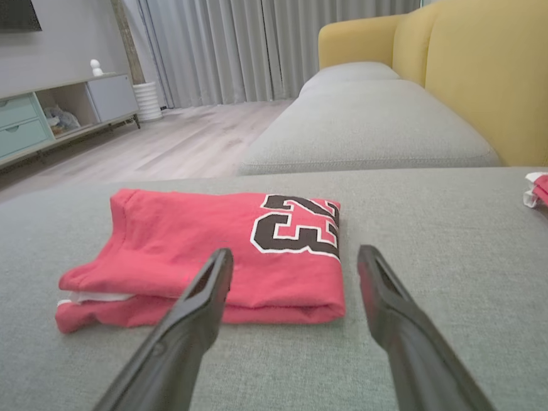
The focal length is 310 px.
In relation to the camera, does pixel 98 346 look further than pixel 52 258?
No

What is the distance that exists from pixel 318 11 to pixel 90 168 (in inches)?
102.41

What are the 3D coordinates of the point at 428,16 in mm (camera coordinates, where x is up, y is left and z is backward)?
(861, -704, -1420)

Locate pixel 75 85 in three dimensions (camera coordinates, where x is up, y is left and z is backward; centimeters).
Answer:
(89.7, 148.8, -245.5)

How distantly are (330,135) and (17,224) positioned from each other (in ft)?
1.866

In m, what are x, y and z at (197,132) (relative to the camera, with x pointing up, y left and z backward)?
(0.576, 0.611, -2.569)

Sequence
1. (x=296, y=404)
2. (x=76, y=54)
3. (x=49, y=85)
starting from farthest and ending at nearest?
1. (x=76, y=54)
2. (x=49, y=85)
3. (x=296, y=404)

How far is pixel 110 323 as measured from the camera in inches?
8.70

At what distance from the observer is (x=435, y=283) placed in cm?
21.5

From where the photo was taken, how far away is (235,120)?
110.83 inches

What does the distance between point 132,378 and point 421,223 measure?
0.921 ft

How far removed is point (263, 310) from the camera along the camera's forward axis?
203 mm

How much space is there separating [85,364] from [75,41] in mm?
3287

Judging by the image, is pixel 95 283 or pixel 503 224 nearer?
pixel 95 283

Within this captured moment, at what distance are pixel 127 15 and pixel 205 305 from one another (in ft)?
12.947

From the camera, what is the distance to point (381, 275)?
8.9 centimetres

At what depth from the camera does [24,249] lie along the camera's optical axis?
1.156ft

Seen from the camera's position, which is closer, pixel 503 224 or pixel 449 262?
pixel 449 262

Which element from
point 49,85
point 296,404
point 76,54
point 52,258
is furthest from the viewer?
point 76,54

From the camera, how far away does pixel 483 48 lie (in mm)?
745

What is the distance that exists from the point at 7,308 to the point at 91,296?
10.5cm

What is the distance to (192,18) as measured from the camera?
3483 millimetres

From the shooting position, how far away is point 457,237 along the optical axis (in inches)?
10.16
